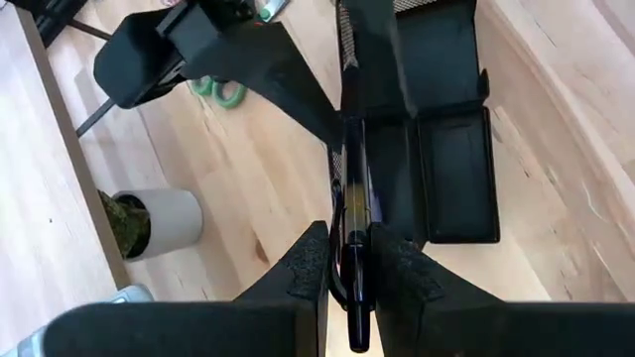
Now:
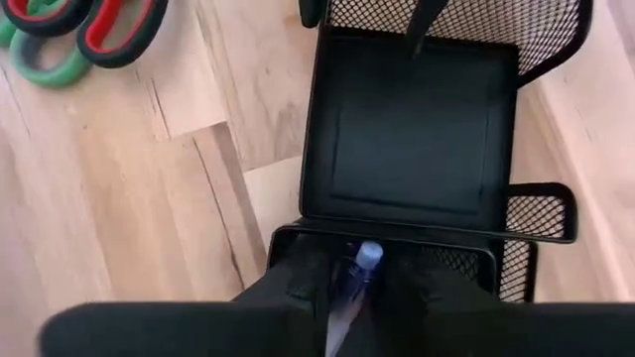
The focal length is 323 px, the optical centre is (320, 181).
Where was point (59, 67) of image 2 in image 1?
[233, 97]
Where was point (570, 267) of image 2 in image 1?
[546, 126]
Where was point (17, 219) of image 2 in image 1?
[231, 176]
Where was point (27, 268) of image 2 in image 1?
[240, 198]
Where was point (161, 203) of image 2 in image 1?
[294, 151]
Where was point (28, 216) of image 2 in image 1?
[235, 173]
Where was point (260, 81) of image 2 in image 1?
[329, 71]
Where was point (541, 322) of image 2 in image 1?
on the gripper
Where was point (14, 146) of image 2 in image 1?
[221, 141]
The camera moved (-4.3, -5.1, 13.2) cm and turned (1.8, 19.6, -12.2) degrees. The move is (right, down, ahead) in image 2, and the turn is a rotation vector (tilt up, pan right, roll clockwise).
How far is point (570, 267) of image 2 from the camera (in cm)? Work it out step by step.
In image 1: (546, 126)
Lens distortion: small
Corrected for the turn = (546, 126) rotated by (-1.8, -19.6, 12.2) degrees = (413, 175)
Shift in x = 413 − 570 = -157 px
Pixels from centre = 413 − 320 = 93 px
Depth = (focal length × move right − pixels from centre × move ahead) ÷ shift = (323 × (-4.3) − 93 × 13.2) ÷ (-157) = (-1388.9 − 1227.6) ÷ (-157) = -2616.5 ÷ (-157) = 16.7 cm
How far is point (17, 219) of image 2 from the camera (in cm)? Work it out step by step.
In image 1: (231, 176)
Lens distortion: small
Corrected for the turn = (231, 176) rotated by (-1.8, -19.6, 12.2) degrees = (98, 151)
Shift in x = 98 − 17 = 81 px
Pixels from centre = 98 − 320 = -222 px
Depth = (focal length × move right − pixels from centre × move ahead) ÷ shift = (323 × (-4.3) − (-222) × 13.2) ÷ 81 = (-1388.9 − (-2930.4)) ÷ 81 = 1541.5 ÷ 81 = 19.0 cm
